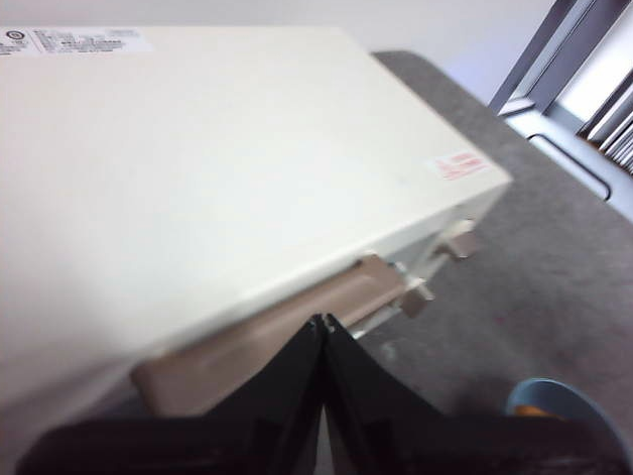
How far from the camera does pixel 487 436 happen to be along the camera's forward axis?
0.054 m

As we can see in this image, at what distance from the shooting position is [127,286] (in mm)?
176

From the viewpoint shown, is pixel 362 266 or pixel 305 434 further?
pixel 362 266

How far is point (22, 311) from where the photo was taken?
159mm

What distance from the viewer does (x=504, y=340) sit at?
45.9 cm

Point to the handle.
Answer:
(285, 332)

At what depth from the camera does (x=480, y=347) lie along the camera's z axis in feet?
1.445

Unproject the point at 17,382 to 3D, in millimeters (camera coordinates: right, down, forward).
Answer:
(-94, 46, 145)

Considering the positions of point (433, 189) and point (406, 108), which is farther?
point (406, 108)

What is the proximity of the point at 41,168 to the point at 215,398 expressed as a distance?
0.424 ft

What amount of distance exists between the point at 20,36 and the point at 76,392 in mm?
229

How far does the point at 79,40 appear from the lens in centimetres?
29.0

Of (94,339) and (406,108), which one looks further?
(406,108)

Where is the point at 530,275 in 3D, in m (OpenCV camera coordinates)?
(0.256, 0.046, 0.547)

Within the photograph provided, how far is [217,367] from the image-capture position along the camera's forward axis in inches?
6.84

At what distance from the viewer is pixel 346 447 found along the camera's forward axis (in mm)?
90

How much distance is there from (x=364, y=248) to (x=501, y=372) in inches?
10.56

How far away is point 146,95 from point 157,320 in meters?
0.156
